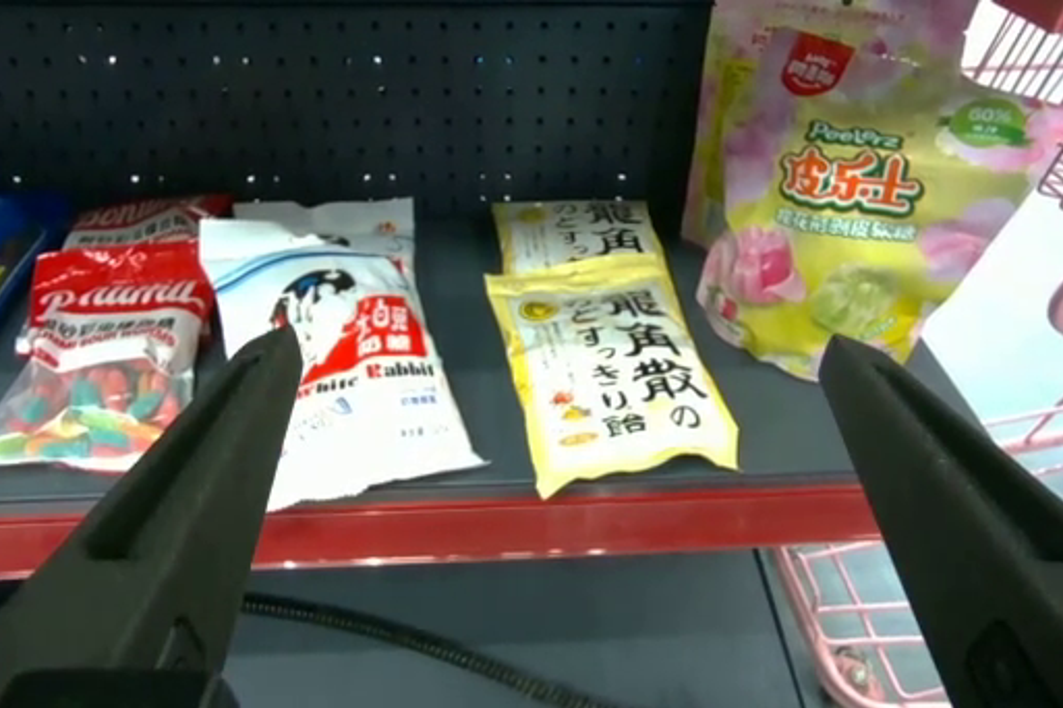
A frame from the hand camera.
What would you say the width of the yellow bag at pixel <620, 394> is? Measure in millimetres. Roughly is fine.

I'd say 112 millimeters.

